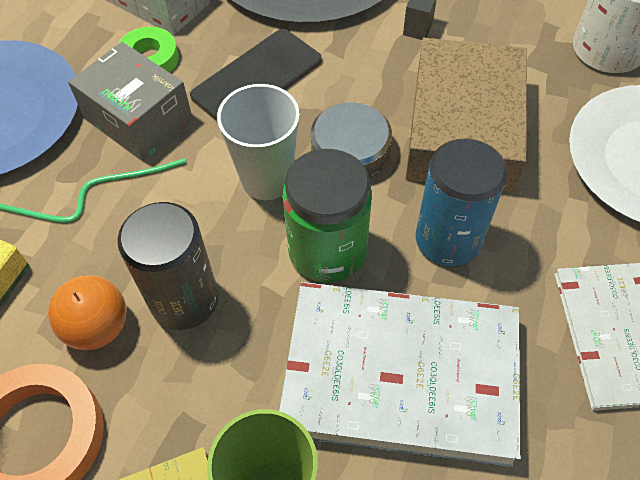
Input: i need the depth for the box at (469, 103)
[centimetres] Answer in a sentence.
Output: The box at (469, 103) is at a depth of 71.7 cm.
Input: Is the cup at (260, 125) nearer to the camera than the can at (169, 264), or the other way round? Answer in a sentence.
Output: Between the can at (169, 264) and the cup at (260, 125), the one that comes first in depth is the can.
Input: Which one is farther, camera-wise: the point at (269, 159) or the point at (268, 66)? Answer in a sentence.
Output: As for the point at (269, 159) and the point at (268, 66), the farther away is the point at (268, 66).
Input: Is the phone at (259, 66) at less than 40 cm from the camera? (Y/N)
Output: N
Input: Distance of the point at (387, 223) from the lens? [centimetres] Answer in a sentence.
Output: The camera depth at the point at (387, 223) is 70.9 cm.
Input: Judging from the image, how far is the box at (469, 103) from the point at (165, 102)? [centimetres] Answer in a sentence.
Output: The estimated distance from the point at (165, 102) to the box at (469, 103) is 31.3 cm.
Input: Depth ordering question: the point at (252, 239) in front of the point at (427, 30) relative to the camera? (Y/N)
Output: Y
Input: Estimate how far the can at (169, 264) lies from the phone at (259, 66) in the physical scene. [centimetres] Answer in a sentence.
Output: The estimated distance from the can at (169, 264) to the phone at (259, 66) is 34.4 cm.
